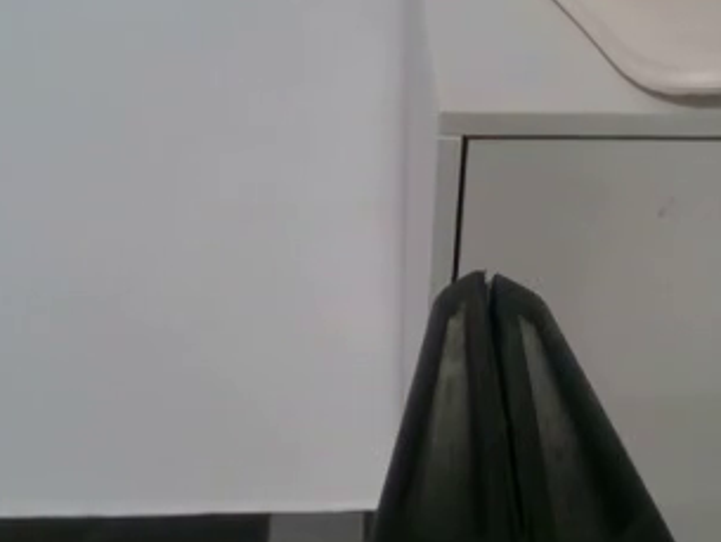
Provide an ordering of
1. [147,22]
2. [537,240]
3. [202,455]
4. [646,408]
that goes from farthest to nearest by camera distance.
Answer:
[202,455] > [147,22] > [646,408] > [537,240]

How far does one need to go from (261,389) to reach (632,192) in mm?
473

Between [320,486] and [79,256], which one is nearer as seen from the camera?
[79,256]

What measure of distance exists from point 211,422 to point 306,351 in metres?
0.127

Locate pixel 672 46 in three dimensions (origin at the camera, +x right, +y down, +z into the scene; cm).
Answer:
(10.3, -7.4, 25.4)

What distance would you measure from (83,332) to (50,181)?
13.8cm

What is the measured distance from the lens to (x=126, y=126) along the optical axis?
53.0cm

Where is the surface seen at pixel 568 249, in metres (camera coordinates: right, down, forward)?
(0.075, -0.008, 0.275)

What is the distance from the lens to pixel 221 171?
1.793 ft

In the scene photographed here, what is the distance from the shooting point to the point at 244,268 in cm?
59.7

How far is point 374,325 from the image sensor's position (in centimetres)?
62.8

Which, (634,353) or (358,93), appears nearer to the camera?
(634,353)

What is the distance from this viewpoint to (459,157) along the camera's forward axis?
24.8 cm

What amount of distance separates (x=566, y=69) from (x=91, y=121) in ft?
1.192

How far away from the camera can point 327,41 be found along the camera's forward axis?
0.491m

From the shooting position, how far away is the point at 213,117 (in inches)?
20.62

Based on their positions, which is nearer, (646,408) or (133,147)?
(646,408)

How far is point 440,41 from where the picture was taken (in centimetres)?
27.5

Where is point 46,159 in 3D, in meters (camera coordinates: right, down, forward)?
(-0.210, -0.073, 0.545)

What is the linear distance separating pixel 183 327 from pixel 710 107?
474 millimetres

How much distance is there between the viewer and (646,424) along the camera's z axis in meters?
0.343

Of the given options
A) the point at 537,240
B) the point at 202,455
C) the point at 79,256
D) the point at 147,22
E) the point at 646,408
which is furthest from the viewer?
the point at 202,455

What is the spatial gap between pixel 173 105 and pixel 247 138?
5.0 centimetres
